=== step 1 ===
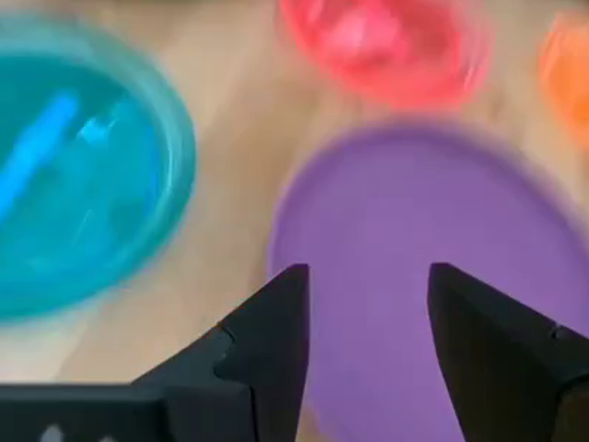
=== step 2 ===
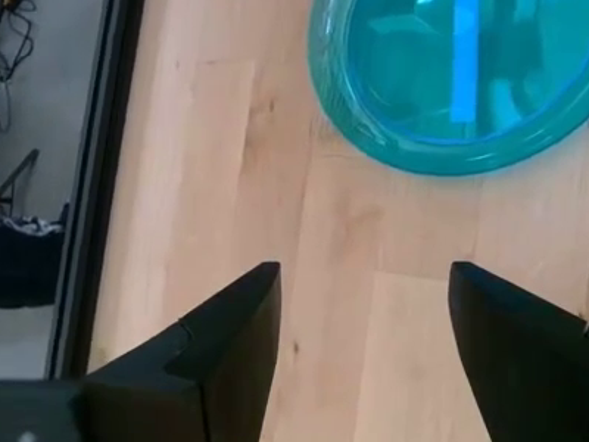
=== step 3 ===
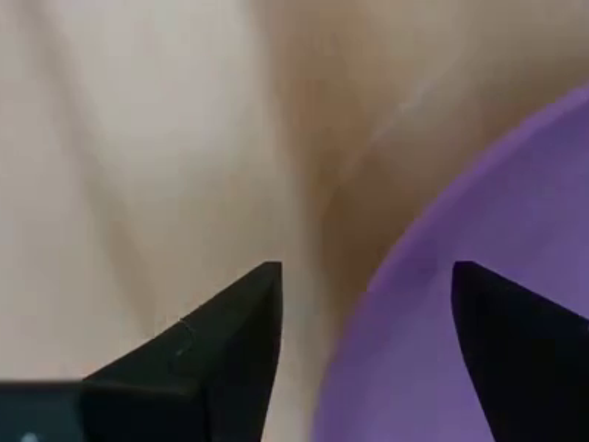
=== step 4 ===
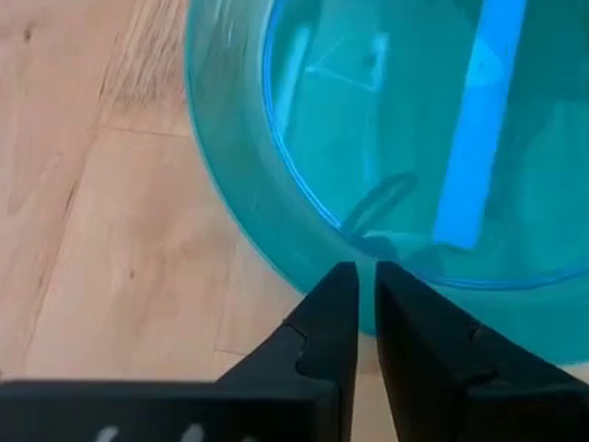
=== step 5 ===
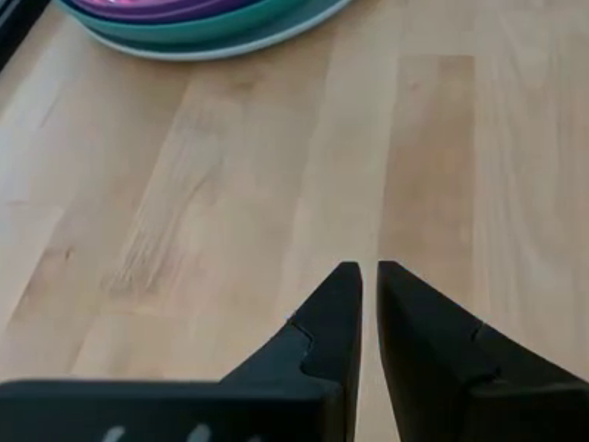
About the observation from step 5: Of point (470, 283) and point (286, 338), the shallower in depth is point (286, 338).
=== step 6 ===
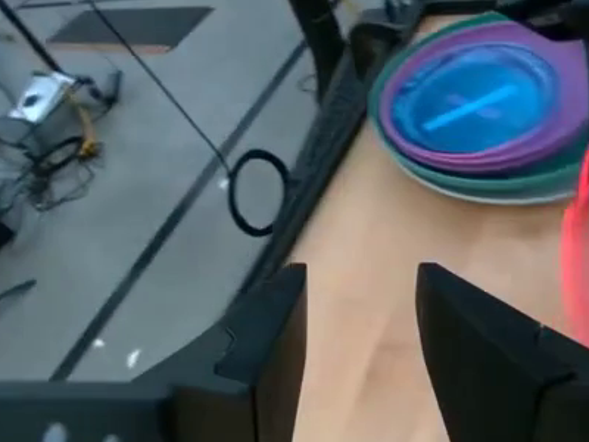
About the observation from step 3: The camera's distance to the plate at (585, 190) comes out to 11cm.
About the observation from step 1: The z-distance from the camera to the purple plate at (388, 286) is 24cm.
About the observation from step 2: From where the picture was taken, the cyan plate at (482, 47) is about 22cm away.
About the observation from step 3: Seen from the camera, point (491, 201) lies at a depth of 11cm.
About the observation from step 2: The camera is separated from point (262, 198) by 28cm.
